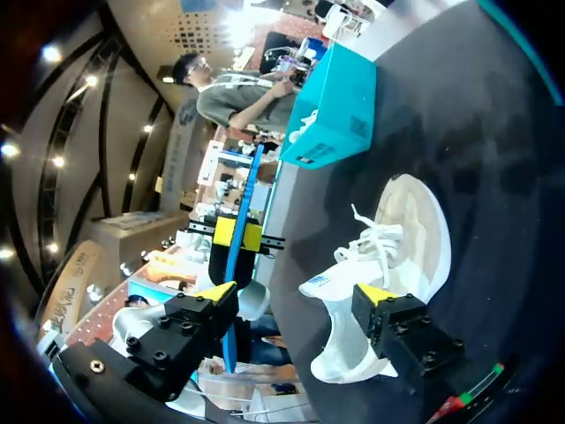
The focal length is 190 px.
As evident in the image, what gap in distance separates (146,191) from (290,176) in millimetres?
6758

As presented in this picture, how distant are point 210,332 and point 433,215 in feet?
0.75

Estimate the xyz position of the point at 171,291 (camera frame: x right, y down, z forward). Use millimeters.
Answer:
(-1022, 618, 1199)

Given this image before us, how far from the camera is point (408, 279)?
0.537 feet

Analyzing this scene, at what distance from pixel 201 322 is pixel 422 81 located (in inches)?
17.49

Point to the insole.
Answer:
(246, 203)

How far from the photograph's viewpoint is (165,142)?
5.54m

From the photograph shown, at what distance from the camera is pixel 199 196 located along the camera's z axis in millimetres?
5735

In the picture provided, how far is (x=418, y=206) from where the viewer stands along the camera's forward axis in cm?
18.1

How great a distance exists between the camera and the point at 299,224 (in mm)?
720

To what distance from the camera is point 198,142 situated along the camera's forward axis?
600.7cm

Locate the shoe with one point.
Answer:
(393, 257)

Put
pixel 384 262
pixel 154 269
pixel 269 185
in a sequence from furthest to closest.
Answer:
pixel 154 269, pixel 269 185, pixel 384 262

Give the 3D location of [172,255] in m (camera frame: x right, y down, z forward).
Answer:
(-3.708, 1.163, 4.654)

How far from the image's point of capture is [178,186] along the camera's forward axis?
5862 mm

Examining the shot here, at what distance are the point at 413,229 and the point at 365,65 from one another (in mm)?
465

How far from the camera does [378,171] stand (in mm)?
338

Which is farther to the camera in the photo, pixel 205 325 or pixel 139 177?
pixel 139 177

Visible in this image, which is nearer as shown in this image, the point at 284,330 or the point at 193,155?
the point at 284,330
